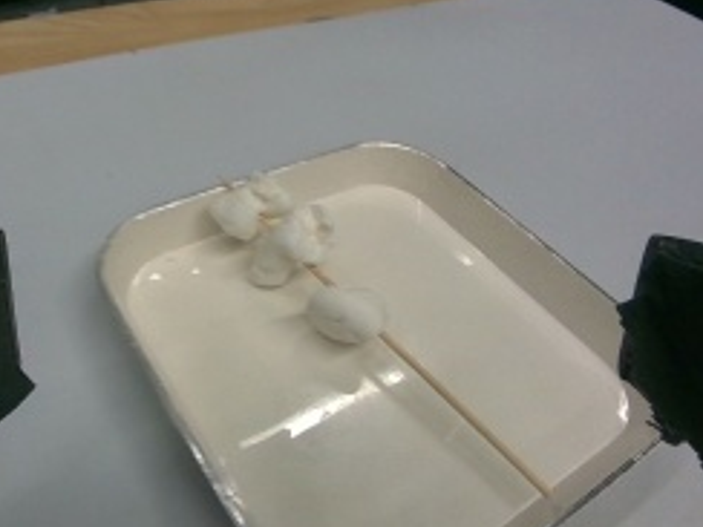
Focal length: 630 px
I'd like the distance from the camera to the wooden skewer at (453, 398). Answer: 208 millimeters
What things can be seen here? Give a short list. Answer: Tray, wooden skewer, white lumps, dark gripper fingers
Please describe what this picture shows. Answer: A wooden skewer with white lumps threaded on it lies in a shiny off-white tray on a pale surface, with dark gripper fingers at the sides.
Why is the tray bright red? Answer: The tray isn't red; it is off-white.
